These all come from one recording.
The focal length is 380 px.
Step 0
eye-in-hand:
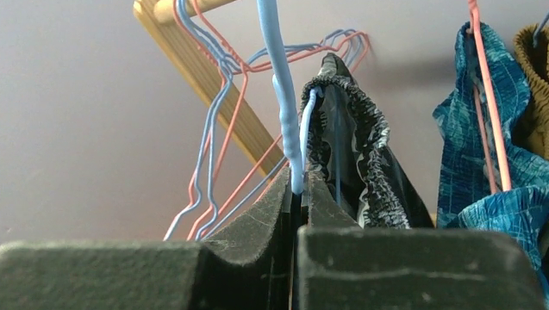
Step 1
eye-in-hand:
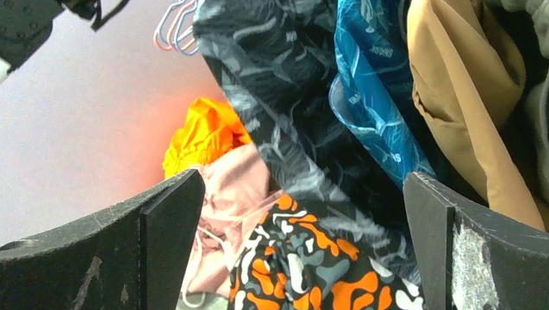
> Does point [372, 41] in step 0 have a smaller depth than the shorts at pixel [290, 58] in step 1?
nope
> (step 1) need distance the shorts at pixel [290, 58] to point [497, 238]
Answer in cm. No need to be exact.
36
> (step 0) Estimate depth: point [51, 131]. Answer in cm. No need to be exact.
60
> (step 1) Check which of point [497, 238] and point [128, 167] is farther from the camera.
point [128, 167]
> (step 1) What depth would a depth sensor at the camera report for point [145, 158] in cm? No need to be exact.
88
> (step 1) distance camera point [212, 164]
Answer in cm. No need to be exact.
72
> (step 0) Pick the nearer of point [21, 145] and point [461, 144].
point [461, 144]
